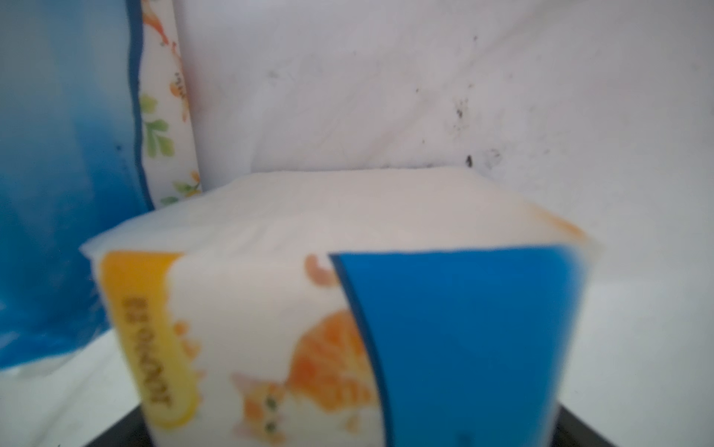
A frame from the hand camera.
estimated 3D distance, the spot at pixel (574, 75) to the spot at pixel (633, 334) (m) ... 0.11
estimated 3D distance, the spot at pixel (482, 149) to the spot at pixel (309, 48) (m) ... 0.07
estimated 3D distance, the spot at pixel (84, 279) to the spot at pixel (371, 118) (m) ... 0.10
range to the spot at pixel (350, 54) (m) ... 0.09
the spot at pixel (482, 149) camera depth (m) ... 0.09
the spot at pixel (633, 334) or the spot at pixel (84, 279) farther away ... spot at pixel (633, 334)
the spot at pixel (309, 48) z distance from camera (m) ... 0.09
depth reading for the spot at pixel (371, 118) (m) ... 0.10
